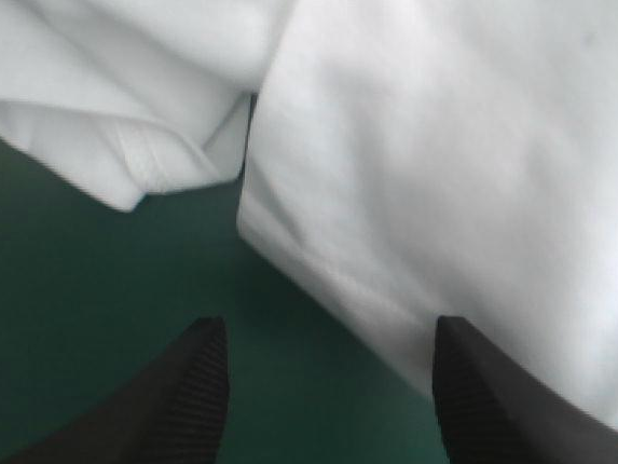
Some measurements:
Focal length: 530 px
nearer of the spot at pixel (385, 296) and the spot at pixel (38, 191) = spot at pixel (385, 296)
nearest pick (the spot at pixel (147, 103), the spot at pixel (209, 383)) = spot at pixel (209, 383)
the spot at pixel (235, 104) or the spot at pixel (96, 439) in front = spot at pixel (96, 439)
